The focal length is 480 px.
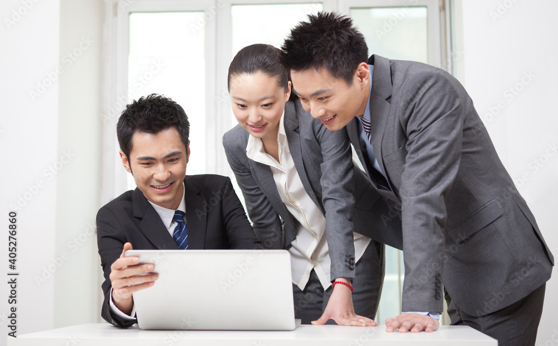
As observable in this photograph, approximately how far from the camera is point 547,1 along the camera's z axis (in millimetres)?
2525

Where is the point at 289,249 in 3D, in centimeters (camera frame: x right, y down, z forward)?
(4, 31, 193)

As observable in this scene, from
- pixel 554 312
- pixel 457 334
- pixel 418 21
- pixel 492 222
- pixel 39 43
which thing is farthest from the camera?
pixel 418 21

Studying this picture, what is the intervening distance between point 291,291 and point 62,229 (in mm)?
2258

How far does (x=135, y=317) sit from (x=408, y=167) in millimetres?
828

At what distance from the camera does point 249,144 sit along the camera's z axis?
70.5 inches

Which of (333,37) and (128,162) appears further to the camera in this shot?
(128,162)

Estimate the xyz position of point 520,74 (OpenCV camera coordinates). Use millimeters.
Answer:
(1269, -517, 2518)

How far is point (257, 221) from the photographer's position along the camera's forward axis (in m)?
1.90

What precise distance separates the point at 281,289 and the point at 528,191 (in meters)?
1.94

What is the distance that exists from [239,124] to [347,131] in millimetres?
499

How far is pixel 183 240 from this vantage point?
5.54ft

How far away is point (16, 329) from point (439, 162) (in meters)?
2.60

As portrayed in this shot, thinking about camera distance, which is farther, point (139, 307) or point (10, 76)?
point (10, 76)

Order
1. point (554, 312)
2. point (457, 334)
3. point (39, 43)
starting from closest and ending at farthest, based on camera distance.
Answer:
point (457, 334) → point (554, 312) → point (39, 43)

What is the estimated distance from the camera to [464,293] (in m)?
1.43

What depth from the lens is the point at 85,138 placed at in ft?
10.5

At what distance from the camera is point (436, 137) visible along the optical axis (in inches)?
46.2

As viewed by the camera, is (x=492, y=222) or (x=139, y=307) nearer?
(x=139, y=307)

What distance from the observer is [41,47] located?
285 cm

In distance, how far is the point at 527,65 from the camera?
2.52 m

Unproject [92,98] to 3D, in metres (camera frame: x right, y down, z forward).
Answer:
(-1.29, -0.52, 3.32)

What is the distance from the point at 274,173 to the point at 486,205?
30.5 inches
